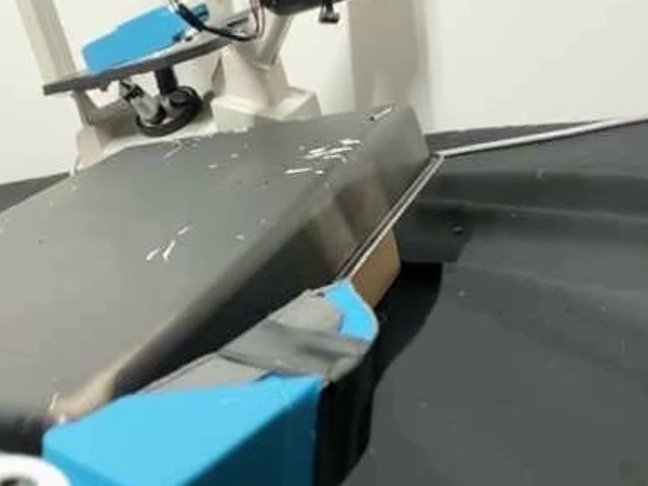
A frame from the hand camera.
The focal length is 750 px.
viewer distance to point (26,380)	10 in.
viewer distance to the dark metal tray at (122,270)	13 in.
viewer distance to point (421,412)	15 in.
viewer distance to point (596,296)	17 in.
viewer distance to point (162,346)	10 in.
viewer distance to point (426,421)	15 in.
